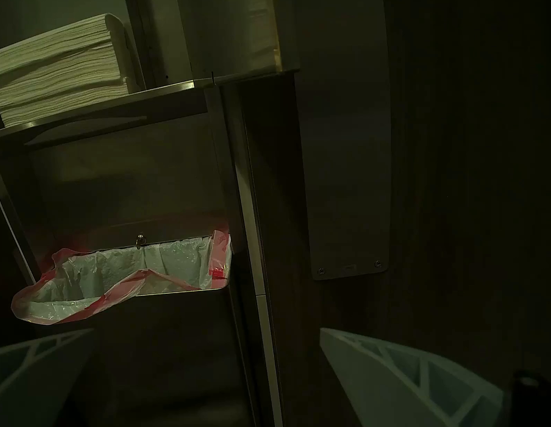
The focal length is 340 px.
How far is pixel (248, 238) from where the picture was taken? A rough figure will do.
58 centimetres.
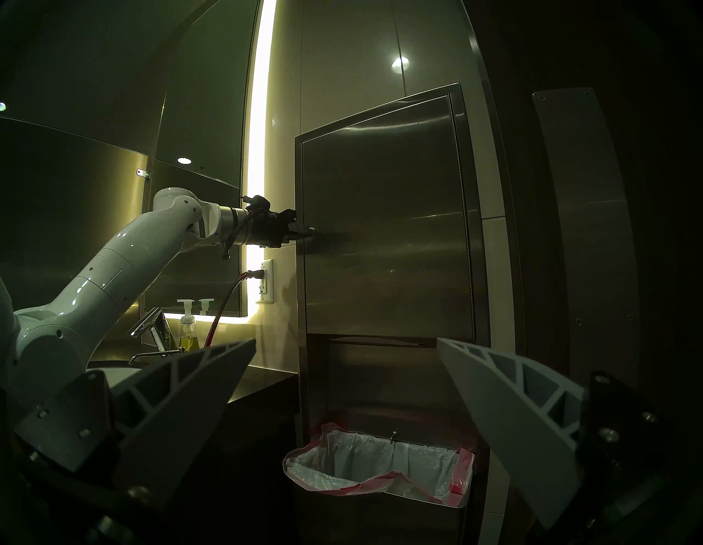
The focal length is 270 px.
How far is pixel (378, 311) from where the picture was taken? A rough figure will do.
57 centimetres.
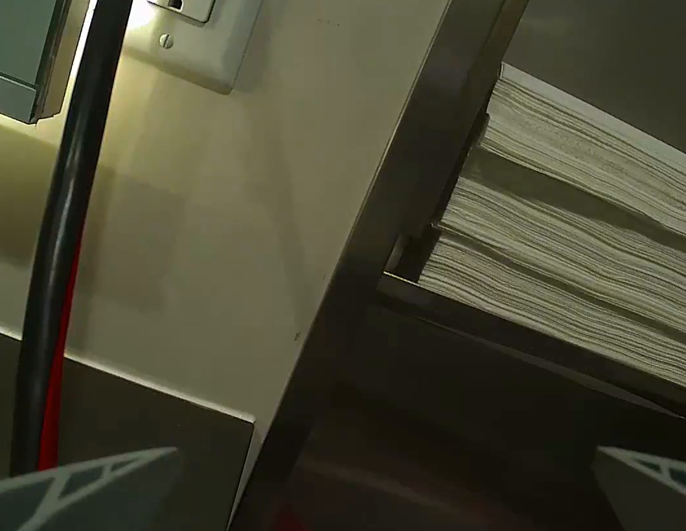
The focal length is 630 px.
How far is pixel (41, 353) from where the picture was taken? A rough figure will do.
15 centimetres.
